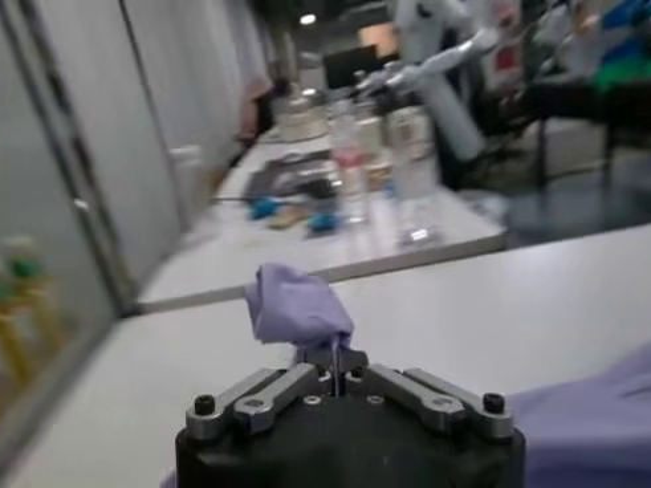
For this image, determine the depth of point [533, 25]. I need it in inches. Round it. I'd say 198 in.
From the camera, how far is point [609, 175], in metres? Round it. About 3.18 m.
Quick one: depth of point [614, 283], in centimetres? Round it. 50 cm, roughly.
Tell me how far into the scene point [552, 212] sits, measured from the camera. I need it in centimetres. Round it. I'd say 280 cm.
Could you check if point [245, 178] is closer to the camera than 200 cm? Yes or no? Yes
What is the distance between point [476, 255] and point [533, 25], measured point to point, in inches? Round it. Roughly 214 in.
